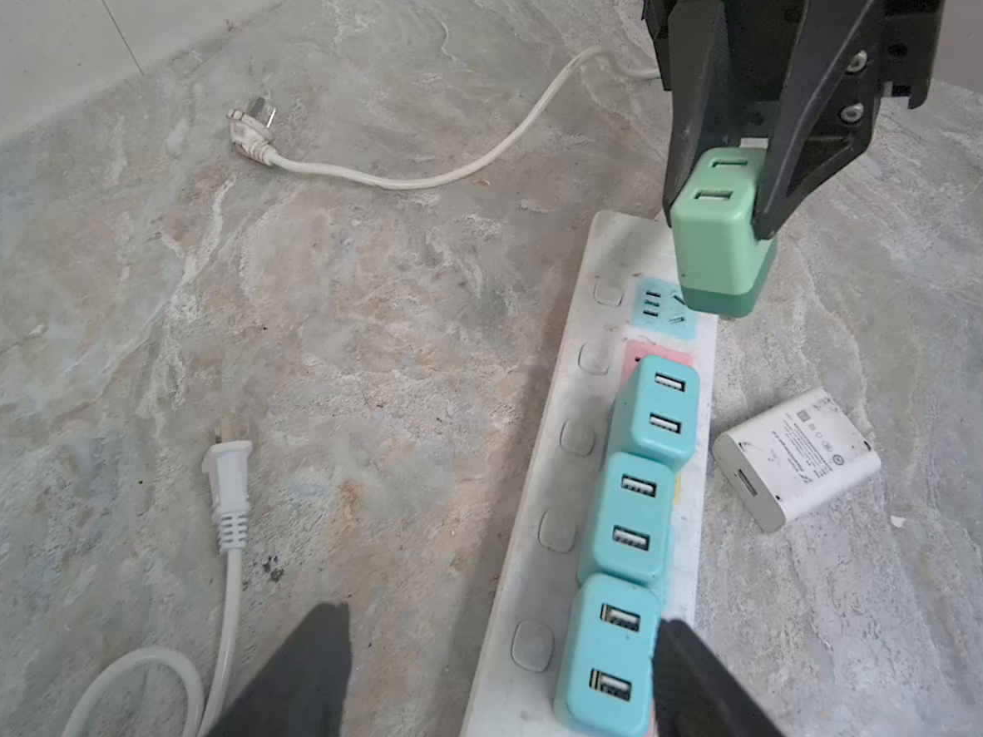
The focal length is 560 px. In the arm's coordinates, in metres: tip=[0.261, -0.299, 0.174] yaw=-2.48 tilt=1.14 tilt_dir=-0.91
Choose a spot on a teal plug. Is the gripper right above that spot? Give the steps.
Teal plug: at (658, 398)
Where the gripper would land: (503, 704)
Error right in the picture ≈ 0.062 m
Error up in the picture ≈ 0.091 m
Picture right, in the arm's axes = (cos(yaw), sin(yaw)) = (cos(-2.48), sin(-2.48)) = (-0.789, -0.614)
Picture up, in the arm's axes = (-sin(yaw), cos(yaw)) = (0.614, -0.789)
Move = error right × picture right + error up × picture up = 0.062 × (-0.789, -0.614) + 0.091 × (0.614, -0.789) = (0.007, -0.110) m
New position = tip + move = (0.261, -0.299) + (0.007, -0.110) = (0.268, -0.409) m
Length of the move = √(0.007² + (-0.110)²) = 0.110 m
Lined up (within 0.02 m)? 0.110 ≥ 0.02, so no
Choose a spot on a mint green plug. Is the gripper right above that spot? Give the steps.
Mint green plug: at (724, 263)
Where the gripper would land: (503, 704)
Error right in the picture ≈ 0.074 m
Error up in the picture ≈ 0.107 m
Picture right, in the arm's axes = (cos(yaw), sin(yaw)) = (cos(-2.48), sin(-2.48)) = (-0.789, -0.614)
Picture up, in the arm's axes = (-sin(yaw), cos(yaw)) = (0.614, -0.789)
Move = error right × picture right + error up × picture up = 0.074 × (-0.789, -0.614) + 0.107 × (0.614, -0.789) = (0.007, -0.130) m
New position = tip + move = (0.261, -0.299) + (0.007, -0.130) = (0.268, -0.429) m
Length of the move = √(0.007² + (-0.130)²) = 0.130 m
Lined up (within 0.02 m)? 0.130 ≥ 0.02, so no
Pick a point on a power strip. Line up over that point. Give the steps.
Power strip: at (624, 314)
Where the gripper would land: (503, 704)
Error right in the picture ≈ 0.065 m
Error up in the picture ≈ 0.162 m
Picture right, in the arm's axes = (cos(yaw), sin(yaw)) = (cos(-2.48), sin(-2.48)) = (-0.789, -0.614)
Picture up, in the arm's axes = (-sin(yaw), cos(yaw)) = (0.614, -0.789)
Move = error right × picture right + error up × picture up = 0.065 × (-0.789, -0.614) + 0.162 × (0.614, -0.789) = (0.048, -0.168) m
New position = tip + move = (0.261, -0.299) + (0.048, -0.168) = (0.309, -0.467) m
Length of the move = √(0.048² + (-0.168)²) = 0.175 m
Already lined up (within 0.02 m)? 0.175 ≥ 0.02, so no
